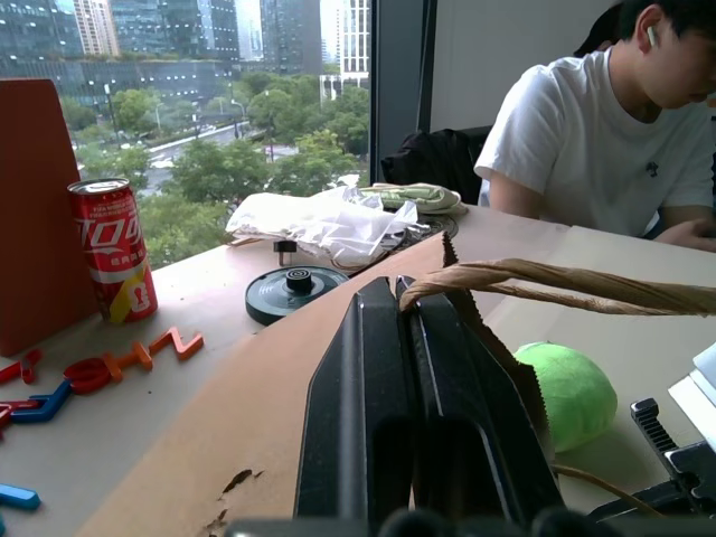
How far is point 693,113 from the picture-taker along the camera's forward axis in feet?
2.807

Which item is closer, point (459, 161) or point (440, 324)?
point (440, 324)

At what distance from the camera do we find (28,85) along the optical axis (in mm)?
349

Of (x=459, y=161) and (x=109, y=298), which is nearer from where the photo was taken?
(x=109, y=298)

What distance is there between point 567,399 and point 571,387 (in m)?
0.011

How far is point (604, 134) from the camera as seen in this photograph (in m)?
0.841

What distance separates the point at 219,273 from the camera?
1.817 ft

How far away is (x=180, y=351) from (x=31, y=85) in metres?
0.250

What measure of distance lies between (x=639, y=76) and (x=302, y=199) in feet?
2.123

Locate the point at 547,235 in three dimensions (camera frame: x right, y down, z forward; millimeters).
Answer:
(313, -61, 734)

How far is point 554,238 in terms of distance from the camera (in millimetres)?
720

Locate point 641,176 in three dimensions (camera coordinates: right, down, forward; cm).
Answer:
(56.3, -19.2, 87.6)

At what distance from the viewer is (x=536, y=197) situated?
84.5 cm

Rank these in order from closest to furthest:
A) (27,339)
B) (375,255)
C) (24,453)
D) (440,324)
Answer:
1. (440,324)
2. (24,453)
3. (27,339)
4. (375,255)

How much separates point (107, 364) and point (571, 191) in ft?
2.688

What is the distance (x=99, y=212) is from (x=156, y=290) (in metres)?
0.143

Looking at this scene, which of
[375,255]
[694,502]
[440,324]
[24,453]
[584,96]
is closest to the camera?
[440,324]

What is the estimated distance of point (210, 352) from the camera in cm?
41.5

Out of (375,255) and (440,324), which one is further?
(375,255)

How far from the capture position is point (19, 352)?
1.315 ft

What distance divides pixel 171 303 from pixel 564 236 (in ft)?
1.995

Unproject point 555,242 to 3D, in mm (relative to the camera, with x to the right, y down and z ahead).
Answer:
(315, -48, 709)

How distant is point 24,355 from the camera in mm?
399
